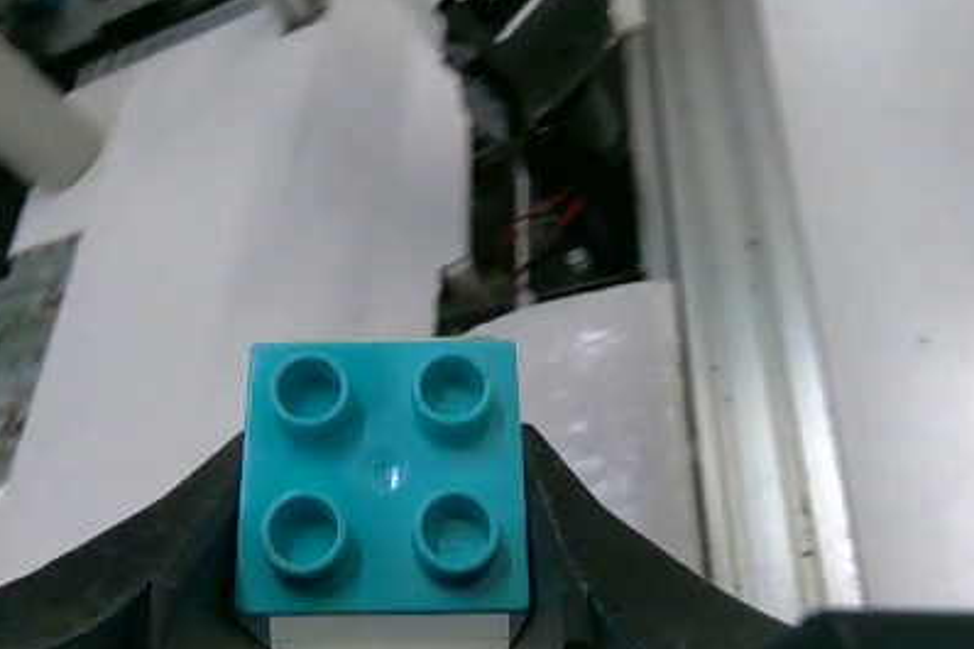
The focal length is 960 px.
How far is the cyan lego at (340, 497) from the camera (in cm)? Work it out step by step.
True size ≈ 3.3 cm
Opposite edges: (241, 497), (522, 497)
Apparent size = 522 - 241 = 281 px
Distance from the camera = focal length * true size / apparent size = 960 * 3.3 / 281 = 11.3 cm
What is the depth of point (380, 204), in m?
0.671
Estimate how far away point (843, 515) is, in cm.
42.4
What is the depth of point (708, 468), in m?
0.466
